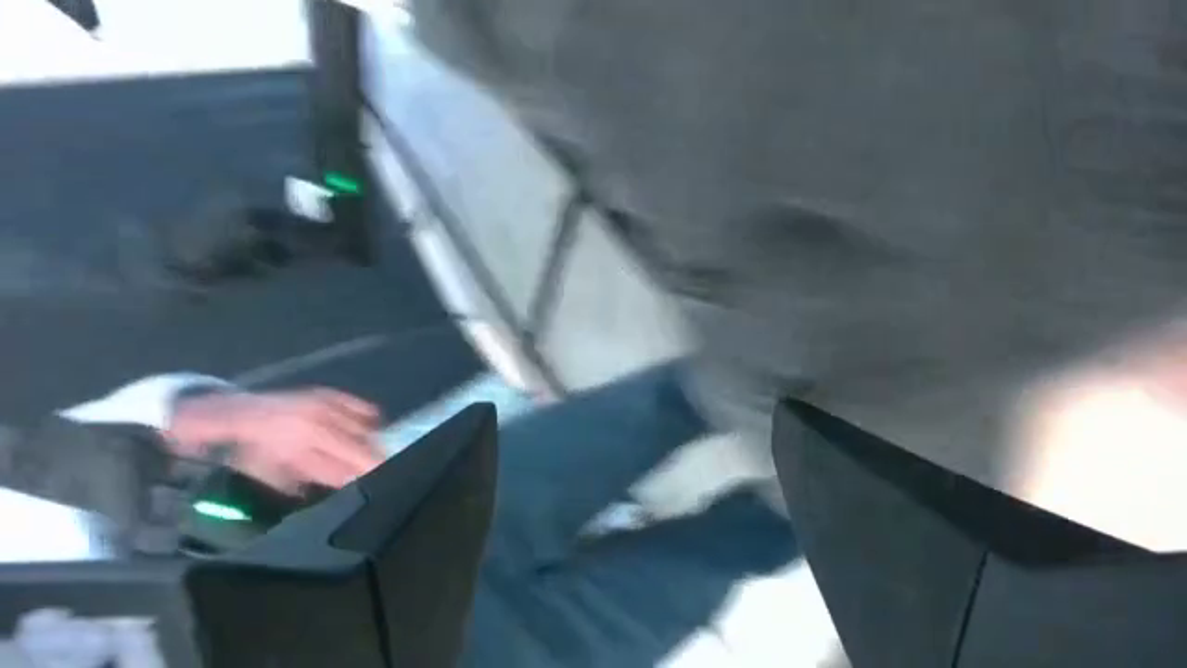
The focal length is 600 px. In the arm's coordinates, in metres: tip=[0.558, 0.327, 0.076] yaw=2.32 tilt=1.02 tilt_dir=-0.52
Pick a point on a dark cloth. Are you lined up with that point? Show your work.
Dark cloth: pixel (887, 169)
Spot straight below the gripper: (863, 335)
Error right in the picture ≈ -0.006 m (measured parallel to the ground, though from here the point appears right of the landing spot)
Error up in the picture ≈ 0.036 m
Picture right, in the arm's axes = (cos(yaw), sin(yaw)) = (cos(2.32), sin(2.32)) = (-0.681, 0.732)
Picture up, in the arm's axes = (-sin(yaw), cos(yaw)) = (-0.732, -0.681)
Move = error right · picture right + error up · picture up = -0.006 · (-0.681, 0.732) + 0.036 · (-0.732, -0.681) = (-0.022, -0.029) m
Goal = tip + move = (0.558, 0.327) + (-0.022, -0.029) = (0.536, 0.298) m
Distance to move = √((-0.022)² + (-0.029)²) = 0.036 m
Lined up (within 0.02 m)? 0.036 ≥ 0.02, so no
